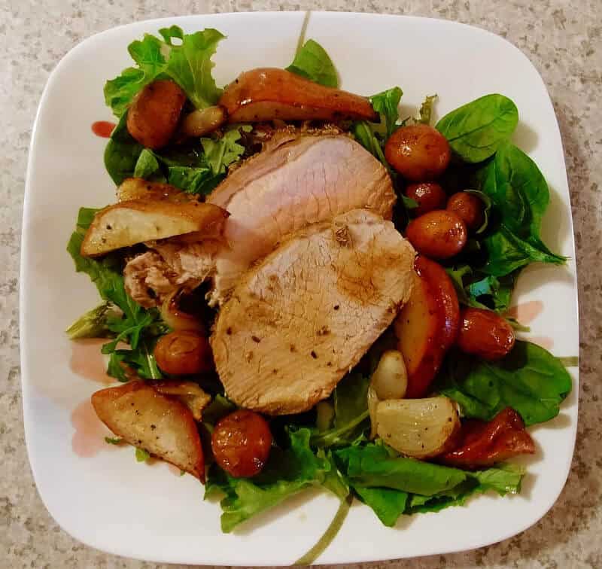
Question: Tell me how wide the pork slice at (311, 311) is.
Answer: It's about 6.2 cm across.

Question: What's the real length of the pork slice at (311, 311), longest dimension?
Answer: My estimate is 10.6 cm.

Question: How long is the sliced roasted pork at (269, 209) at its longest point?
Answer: I'd say 12.7 cm.

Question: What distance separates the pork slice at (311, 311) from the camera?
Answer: The depth is 40.3 cm.

